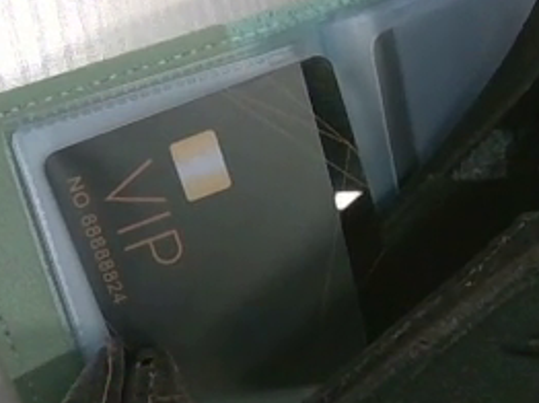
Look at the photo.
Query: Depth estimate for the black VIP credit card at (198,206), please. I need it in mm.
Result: 143 millimeters
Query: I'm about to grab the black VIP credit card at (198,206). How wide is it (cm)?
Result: 4.7 centimeters
